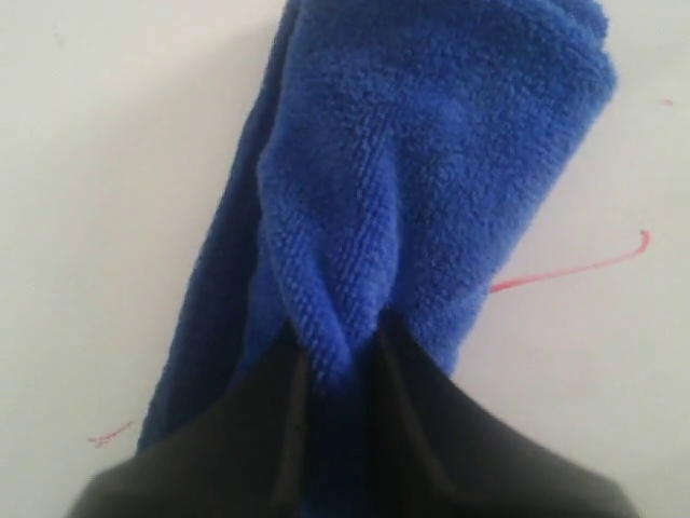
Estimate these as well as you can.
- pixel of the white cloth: white cloth not found
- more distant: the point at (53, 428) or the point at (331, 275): the point at (53, 428)
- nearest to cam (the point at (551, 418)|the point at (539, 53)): the point at (539, 53)
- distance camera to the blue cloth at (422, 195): 11.5cm
